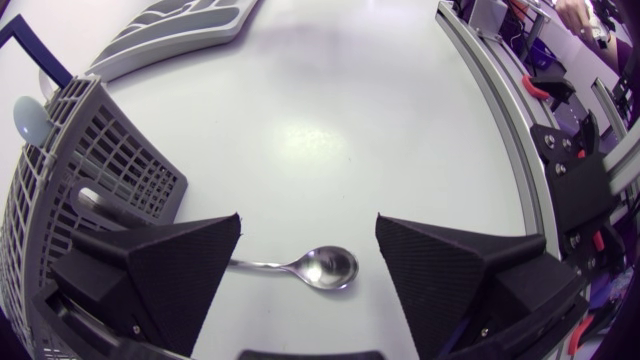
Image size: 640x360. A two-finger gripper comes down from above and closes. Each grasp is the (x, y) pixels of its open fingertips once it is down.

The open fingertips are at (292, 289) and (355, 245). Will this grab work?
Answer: No

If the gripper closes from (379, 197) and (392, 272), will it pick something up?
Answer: No

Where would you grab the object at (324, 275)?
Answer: [[320, 231], [328, 305]]

